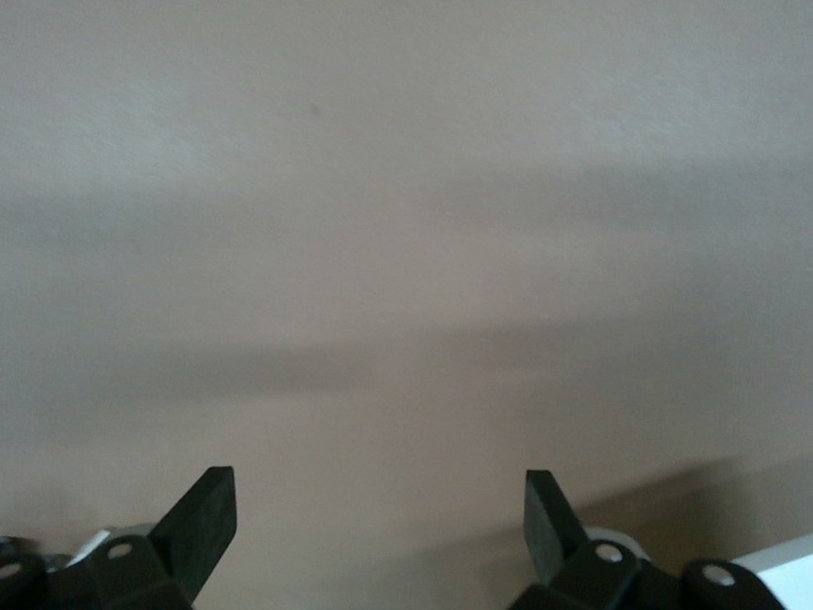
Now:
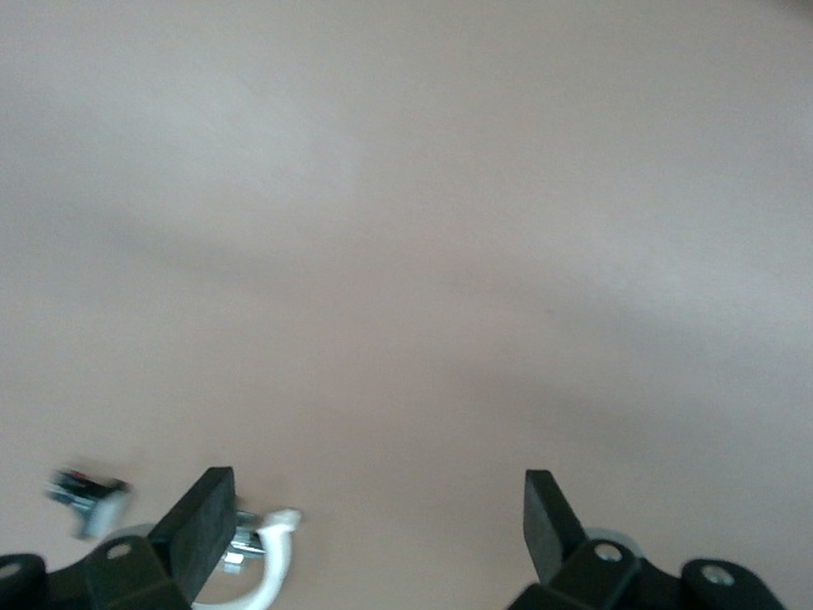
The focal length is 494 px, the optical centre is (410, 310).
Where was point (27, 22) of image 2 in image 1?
out of view
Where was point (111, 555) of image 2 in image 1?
on the gripper
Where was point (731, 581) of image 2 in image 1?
on the gripper
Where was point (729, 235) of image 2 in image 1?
out of view
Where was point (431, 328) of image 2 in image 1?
[147, 206]
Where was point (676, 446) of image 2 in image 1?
[592, 252]
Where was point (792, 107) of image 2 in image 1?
out of view
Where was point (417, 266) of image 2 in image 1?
[75, 114]
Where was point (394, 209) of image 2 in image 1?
out of view
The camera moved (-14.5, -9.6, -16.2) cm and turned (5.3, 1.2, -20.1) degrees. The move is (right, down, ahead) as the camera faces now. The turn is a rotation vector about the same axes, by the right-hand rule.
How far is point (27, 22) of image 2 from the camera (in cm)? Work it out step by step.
In image 1: out of view, so can't triangulate
Depth by eye ≈ 39.4 cm
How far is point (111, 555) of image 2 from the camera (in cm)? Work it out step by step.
In image 1: it moves with the camera, so can't triangulate
Depth by eye ≈ 10.2 cm
